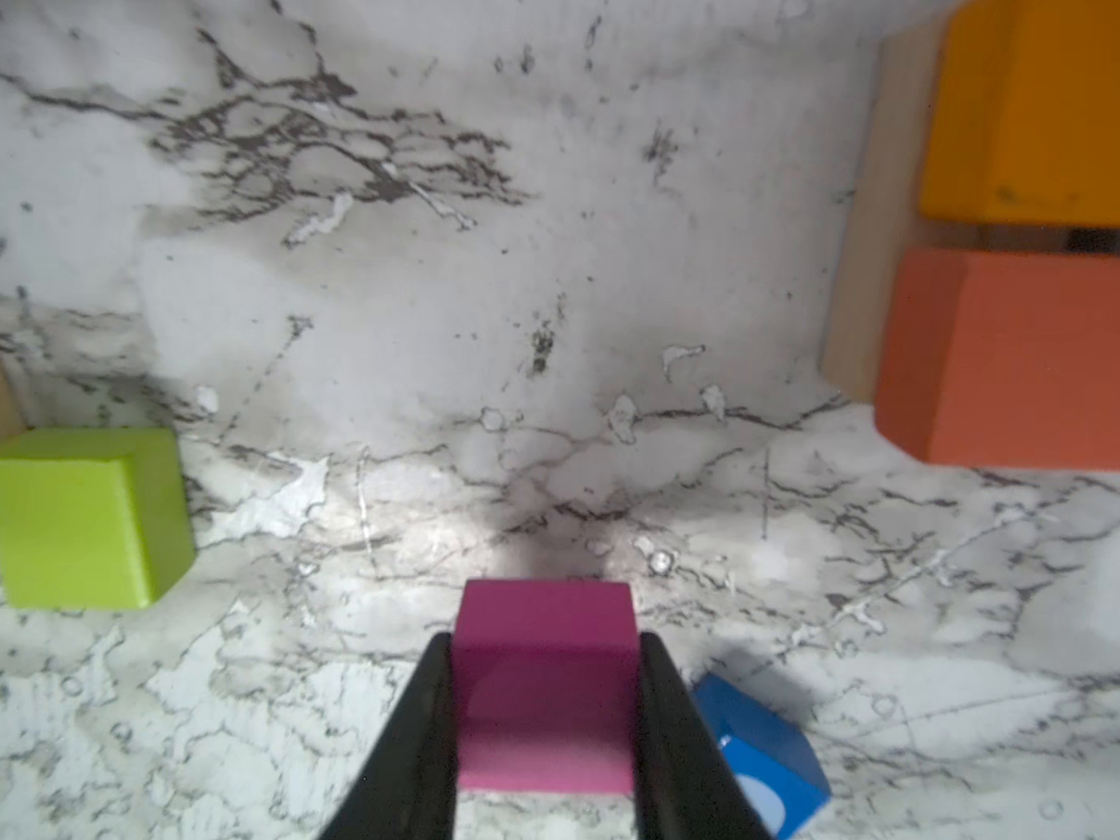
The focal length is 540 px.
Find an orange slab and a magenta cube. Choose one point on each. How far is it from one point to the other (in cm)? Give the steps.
Orange slab: pixel (1110, 362), depth ≈ 7.5 cm
Magenta cube: pixel (545, 696), depth ≈ 8.5 cm
Gap in the image plane ≈ 9.3 cm
Depth gap = 8.5 - 7.5 = 1.0 cm
Total distance = sqrt(gap in the image plane^2 + depth gap^2) = sqrt(9.3^2 + 1.0^2) = 9.4 cm
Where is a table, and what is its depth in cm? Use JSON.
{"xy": [553, 229], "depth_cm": 10.2}
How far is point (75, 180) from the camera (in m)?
0.102
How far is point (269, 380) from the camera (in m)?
0.111
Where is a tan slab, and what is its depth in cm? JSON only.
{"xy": [878, 229], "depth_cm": 9.1}
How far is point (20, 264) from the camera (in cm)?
10.6
